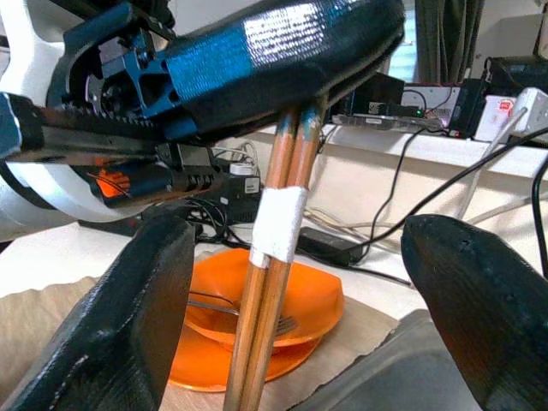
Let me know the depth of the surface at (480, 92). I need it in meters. The range from the camera to the surface at (480, 92) is 0.527 m.
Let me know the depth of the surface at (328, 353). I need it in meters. The range from the camera to the surface at (328, 353) is 0.373 m.
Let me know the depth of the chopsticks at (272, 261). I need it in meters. The range from the camera to the chopsticks at (272, 261) is 0.123 m.
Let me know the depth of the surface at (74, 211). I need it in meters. The range from the camera to the surface at (74, 211) is 0.124 m.
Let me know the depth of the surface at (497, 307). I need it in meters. The range from the camera to the surface at (497, 307) is 0.063 m.
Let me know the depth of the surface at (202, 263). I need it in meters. The range from the camera to the surface at (202, 263) is 0.438 m.
